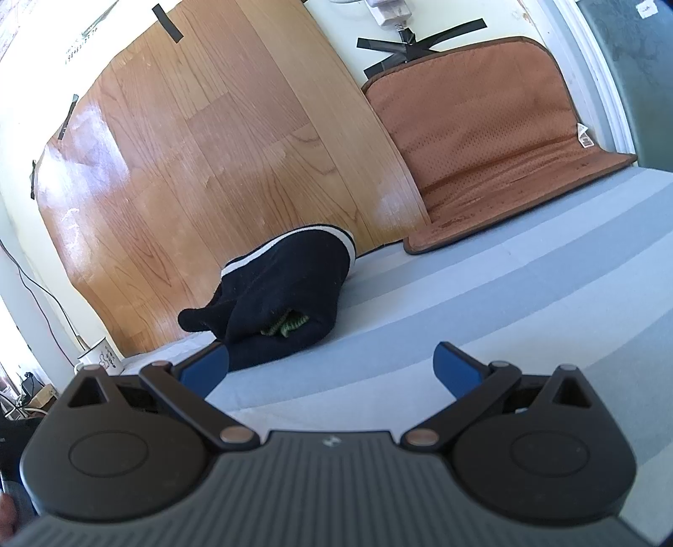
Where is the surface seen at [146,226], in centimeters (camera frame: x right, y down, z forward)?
(-31.6, -8.7, 45.8)

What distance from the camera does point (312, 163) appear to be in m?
0.381

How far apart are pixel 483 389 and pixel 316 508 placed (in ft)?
0.180

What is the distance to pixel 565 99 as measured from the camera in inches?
10.77

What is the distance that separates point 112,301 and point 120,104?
0.394m

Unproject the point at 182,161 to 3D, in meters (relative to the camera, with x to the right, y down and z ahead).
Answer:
(-0.225, -0.173, 0.405)

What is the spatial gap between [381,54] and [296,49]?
109mm

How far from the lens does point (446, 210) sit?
14.52 inches

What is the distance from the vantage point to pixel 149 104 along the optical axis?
37.7 cm

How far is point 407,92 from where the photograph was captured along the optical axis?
32.2cm

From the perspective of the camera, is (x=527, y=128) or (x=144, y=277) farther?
(x=144, y=277)

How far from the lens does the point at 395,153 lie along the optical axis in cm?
35.2

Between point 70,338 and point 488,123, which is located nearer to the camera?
point 488,123

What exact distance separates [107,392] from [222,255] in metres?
0.415

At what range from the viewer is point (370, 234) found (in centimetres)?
40.1

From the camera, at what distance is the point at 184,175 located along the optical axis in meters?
0.414

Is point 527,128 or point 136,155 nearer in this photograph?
point 527,128

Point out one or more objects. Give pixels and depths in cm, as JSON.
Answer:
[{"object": "brown cushion mat", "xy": [496, 139], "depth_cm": 31.4}]
